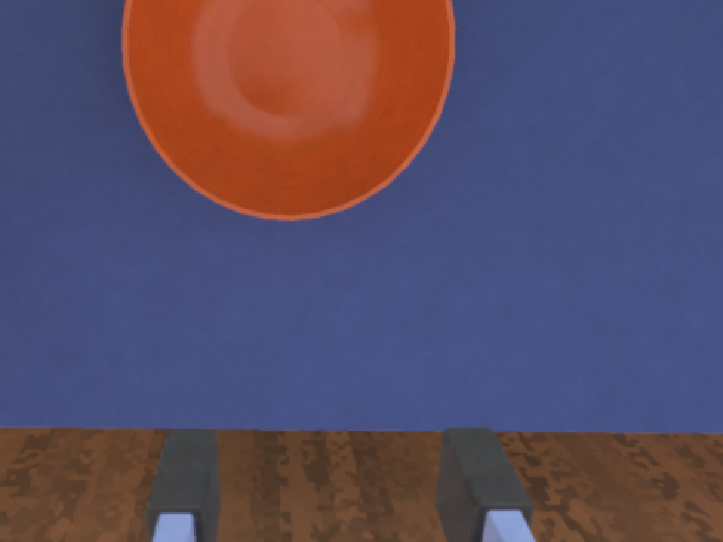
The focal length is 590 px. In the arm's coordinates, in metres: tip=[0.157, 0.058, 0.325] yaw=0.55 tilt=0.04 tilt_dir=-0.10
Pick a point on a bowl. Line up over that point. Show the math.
Bowl: pixel (288, 64)
Spot straight below the gripper: (281, 174)
Gap right in the picture: about 0.005 m
Gap up in the picture: about 0.064 m
Picture right, in the arm's axes = (cos(yaw), sin(yaw)) = (cos(0.55), sin(0.55)) = (0.853, 0.523)
Picture up, in the arm's axes = (-sin(yaw), cos(yaw)) = (-0.523, 0.853)
Move = gap right * picture right + gap up * picture up = 0.005 * (0.853, 0.523) + 0.064 * (-0.523, 0.853) = (-0.029, 0.057) m
Target = tip + move = (0.157, 0.058) + (-0.029, 0.057) = (0.128, 0.115) m
Length of the move = sqrt((-0.029)^2 + 0.057^2) = 0.064 m
Lined up before moving (within 0.02 m)? 0.064 >= 0.02, so no
